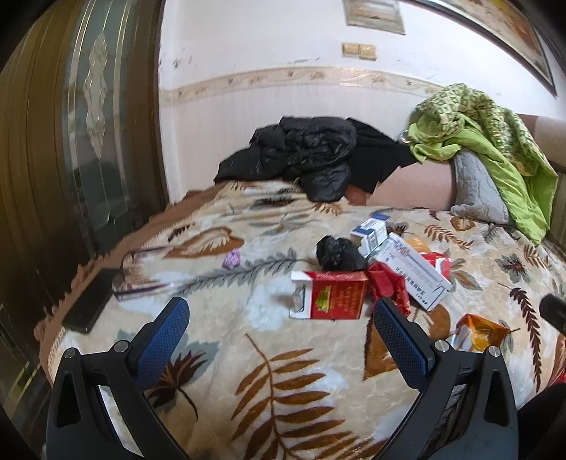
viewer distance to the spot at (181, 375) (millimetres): 168
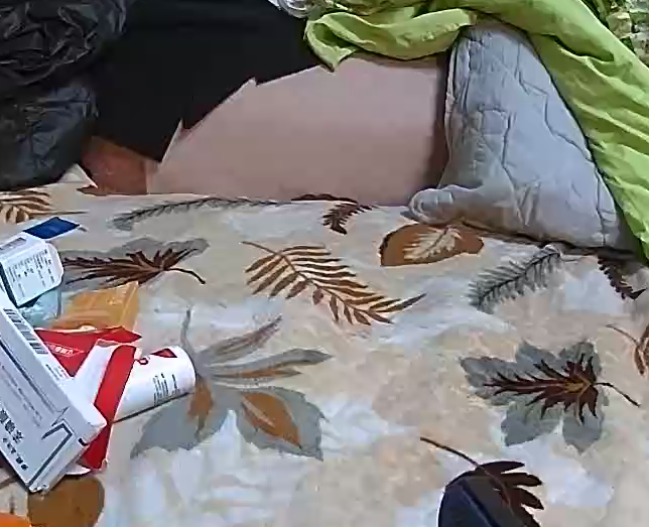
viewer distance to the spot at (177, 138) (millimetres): 754
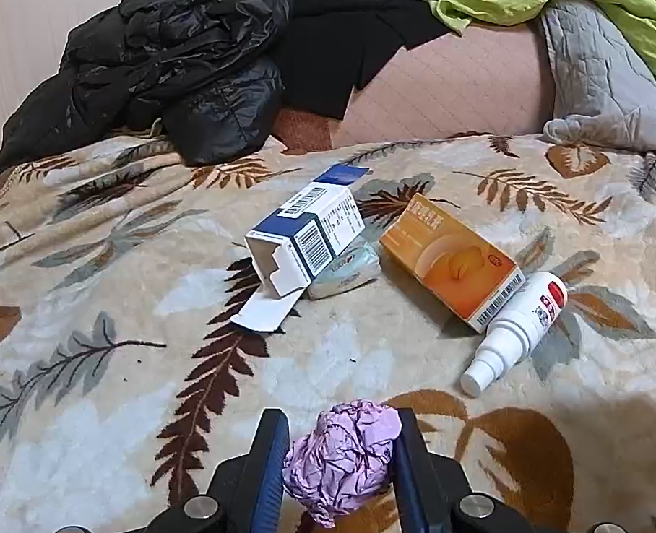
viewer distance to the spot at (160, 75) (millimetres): 548
